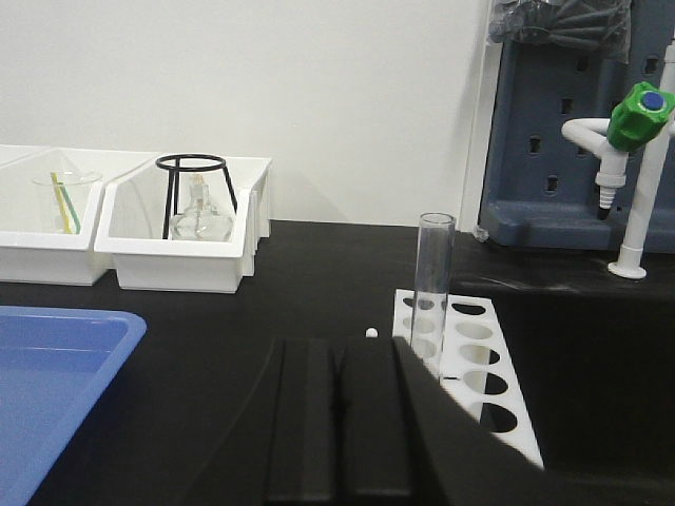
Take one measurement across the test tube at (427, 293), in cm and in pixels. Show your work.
Real size ≈ 1.9 cm
Edge pixels: (415, 293), (446, 295)
Size in pixels = sqrt((446 - 415)^2 + (295 - 293)^2) = 31 px
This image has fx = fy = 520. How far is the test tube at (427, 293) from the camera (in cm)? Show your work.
Distance = focal length * real size / size in pixels = 520 * 1.9 / 31 = 31.9 cm
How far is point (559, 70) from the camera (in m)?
0.705
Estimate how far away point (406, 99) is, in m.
0.757
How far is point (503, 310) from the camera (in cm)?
57.4
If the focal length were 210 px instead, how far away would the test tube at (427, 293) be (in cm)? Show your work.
Distance = focal length * real size / size in pixels = 210 * 1.9 / 31 = 12.9 cm
